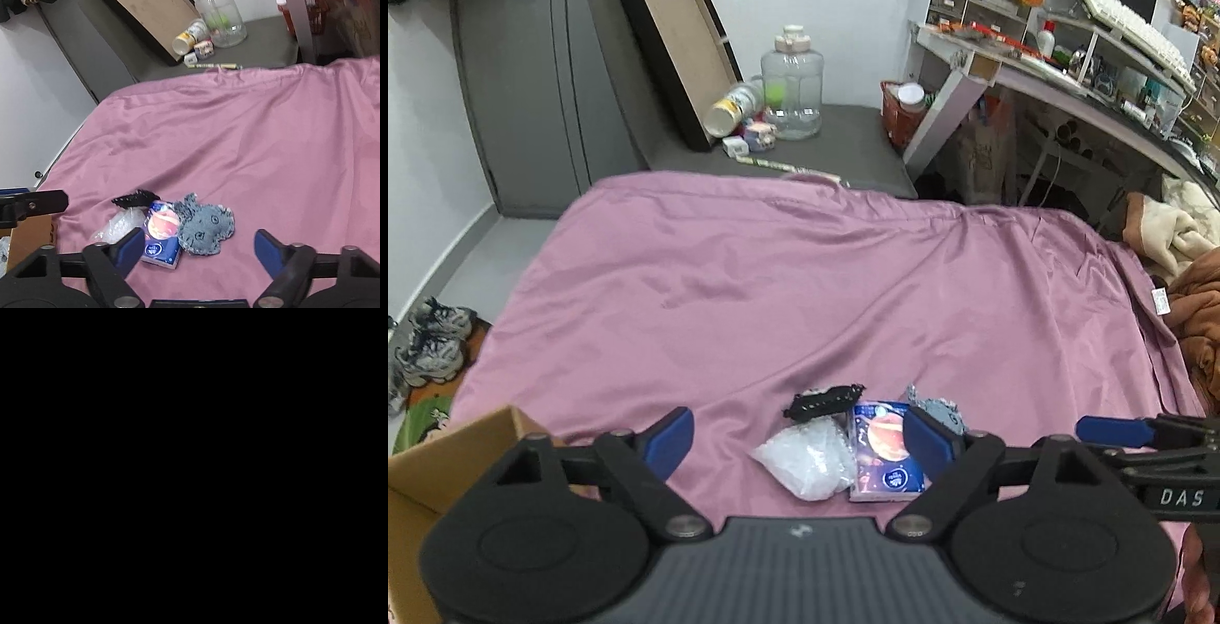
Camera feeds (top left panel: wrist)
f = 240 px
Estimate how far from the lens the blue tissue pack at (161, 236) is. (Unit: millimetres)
262 mm
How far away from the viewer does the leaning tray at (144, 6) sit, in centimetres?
72.6 cm
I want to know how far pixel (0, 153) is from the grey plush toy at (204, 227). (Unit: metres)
1.411 m
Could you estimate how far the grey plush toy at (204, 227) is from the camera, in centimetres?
25.2 cm
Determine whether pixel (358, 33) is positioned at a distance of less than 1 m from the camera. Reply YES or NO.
YES
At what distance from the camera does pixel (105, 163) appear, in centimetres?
44.6 cm
